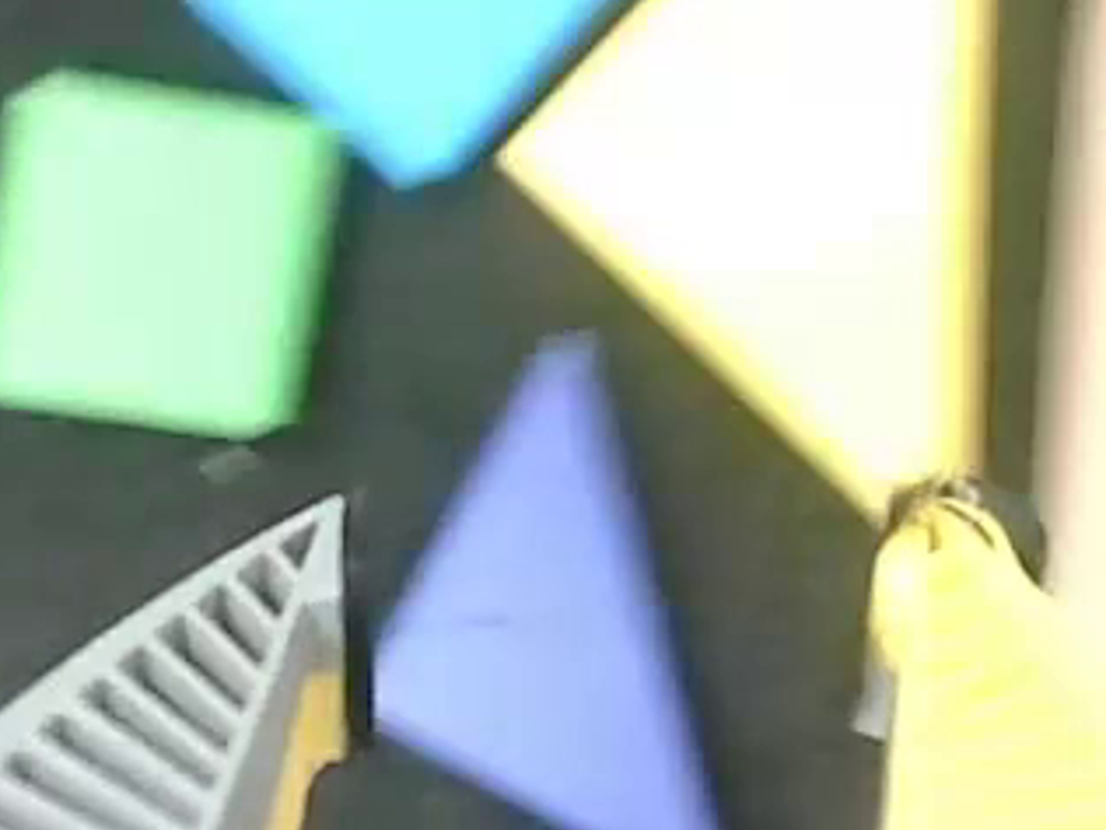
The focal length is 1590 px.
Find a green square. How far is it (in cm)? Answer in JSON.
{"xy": [155, 222], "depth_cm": 17.4}
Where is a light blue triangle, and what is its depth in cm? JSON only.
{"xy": [414, 54], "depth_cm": 17.8}
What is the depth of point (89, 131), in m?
0.174
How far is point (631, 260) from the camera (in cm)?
18.0
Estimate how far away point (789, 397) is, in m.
0.179
